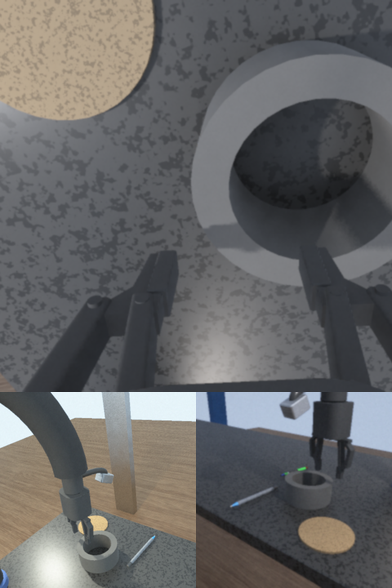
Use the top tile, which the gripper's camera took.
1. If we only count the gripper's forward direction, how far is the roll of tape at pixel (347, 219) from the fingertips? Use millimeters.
42mm
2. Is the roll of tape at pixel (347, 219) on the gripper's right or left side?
Right
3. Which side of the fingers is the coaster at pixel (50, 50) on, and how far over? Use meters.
Left: 0.085m
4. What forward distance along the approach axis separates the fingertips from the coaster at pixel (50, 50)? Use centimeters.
6.0cm
